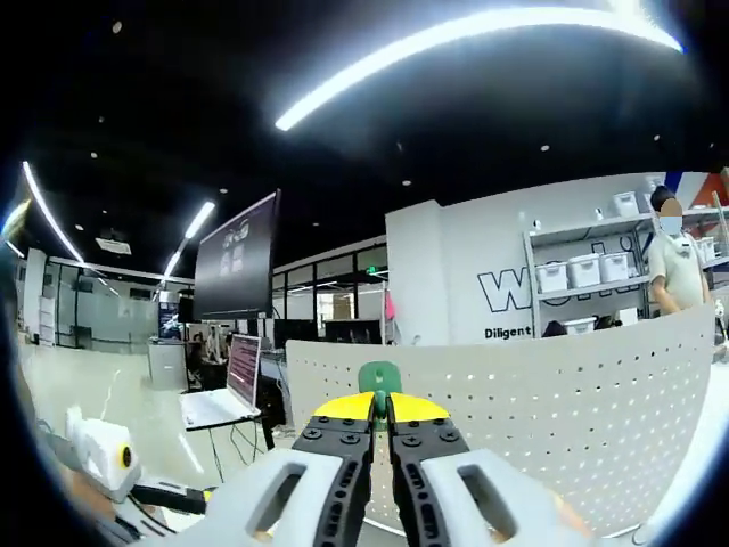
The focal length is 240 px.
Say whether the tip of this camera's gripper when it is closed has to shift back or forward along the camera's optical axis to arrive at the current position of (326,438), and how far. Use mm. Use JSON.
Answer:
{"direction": "back", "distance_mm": 64}

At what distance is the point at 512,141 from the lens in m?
1.77

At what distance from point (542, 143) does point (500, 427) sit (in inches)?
101.38

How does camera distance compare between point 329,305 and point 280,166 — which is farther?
point 329,305

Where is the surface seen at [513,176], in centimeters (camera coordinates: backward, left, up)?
(-227.7, -156.2, 121.0)

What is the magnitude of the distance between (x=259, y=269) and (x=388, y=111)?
68.24 inches

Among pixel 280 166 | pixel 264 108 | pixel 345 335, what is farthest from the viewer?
pixel 345 335

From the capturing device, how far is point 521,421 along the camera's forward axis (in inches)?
7.74

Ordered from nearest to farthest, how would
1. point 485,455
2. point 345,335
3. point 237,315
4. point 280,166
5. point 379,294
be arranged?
1. point 485,455
2. point 237,315
3. point 280,166
4. point 345,335
5. point 379,294

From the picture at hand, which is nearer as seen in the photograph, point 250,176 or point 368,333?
point 250,176

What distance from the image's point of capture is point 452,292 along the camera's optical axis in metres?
2.79

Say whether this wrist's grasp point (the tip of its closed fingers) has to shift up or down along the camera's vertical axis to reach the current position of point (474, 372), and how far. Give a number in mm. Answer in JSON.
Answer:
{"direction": "down", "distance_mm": 46}

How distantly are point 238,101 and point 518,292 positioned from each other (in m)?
3.24

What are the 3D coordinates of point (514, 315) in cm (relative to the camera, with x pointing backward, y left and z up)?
(-234.6, -150.8, -38.0)

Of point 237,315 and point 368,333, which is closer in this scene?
point 237,315

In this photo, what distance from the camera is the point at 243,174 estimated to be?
7.114 ft

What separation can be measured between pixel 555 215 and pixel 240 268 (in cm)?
296.4

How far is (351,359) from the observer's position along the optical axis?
33.8 centimetres

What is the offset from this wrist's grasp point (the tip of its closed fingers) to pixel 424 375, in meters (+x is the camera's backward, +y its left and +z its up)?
(-0.144, -0.045, -0.059)

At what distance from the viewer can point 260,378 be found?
0.64 metres

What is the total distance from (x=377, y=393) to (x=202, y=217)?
134.16 inches

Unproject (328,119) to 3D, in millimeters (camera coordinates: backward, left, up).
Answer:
(-1654, 412, 1351)

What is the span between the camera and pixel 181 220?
8.991 feet

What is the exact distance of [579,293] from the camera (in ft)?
4.88

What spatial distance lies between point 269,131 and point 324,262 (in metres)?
3.26

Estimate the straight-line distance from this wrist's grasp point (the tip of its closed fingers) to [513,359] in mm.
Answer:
161

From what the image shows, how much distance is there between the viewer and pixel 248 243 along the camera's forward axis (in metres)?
0.63
